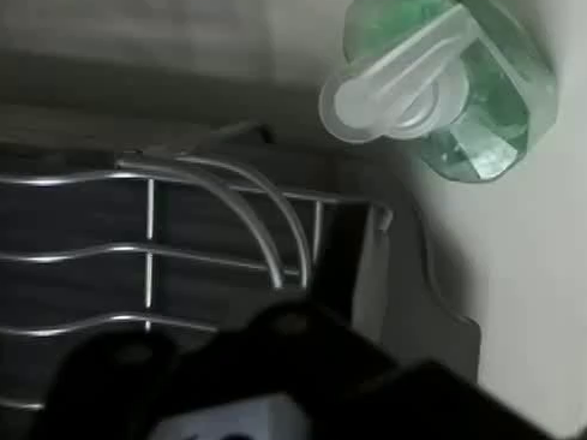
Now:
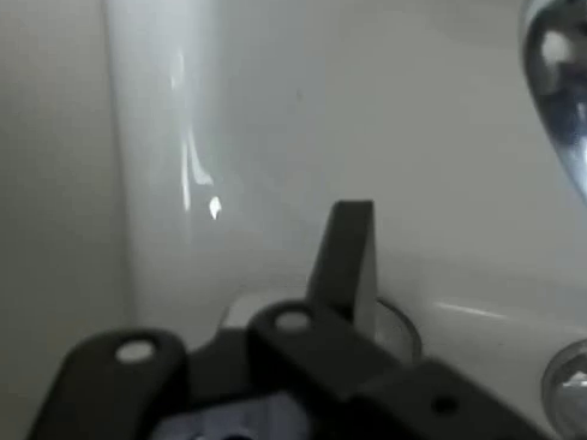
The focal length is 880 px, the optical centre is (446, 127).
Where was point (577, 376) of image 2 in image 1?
out of view
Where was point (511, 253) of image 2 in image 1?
out of view
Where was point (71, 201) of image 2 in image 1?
out of view
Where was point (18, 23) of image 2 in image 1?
out of view
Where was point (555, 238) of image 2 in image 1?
out of view
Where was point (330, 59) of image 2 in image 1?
out of view
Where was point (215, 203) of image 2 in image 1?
out of view
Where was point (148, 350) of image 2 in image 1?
on the gripper
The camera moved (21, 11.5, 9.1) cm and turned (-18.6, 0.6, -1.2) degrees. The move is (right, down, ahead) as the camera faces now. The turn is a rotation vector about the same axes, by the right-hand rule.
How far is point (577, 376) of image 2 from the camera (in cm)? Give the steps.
In image 1: out of view, so can't triangulate
Depth by eye ≈ 35.3 cm
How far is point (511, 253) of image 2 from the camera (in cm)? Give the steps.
In image 1: out of view, so can't triangulate
Depth by eye ≈ 35.1 cm
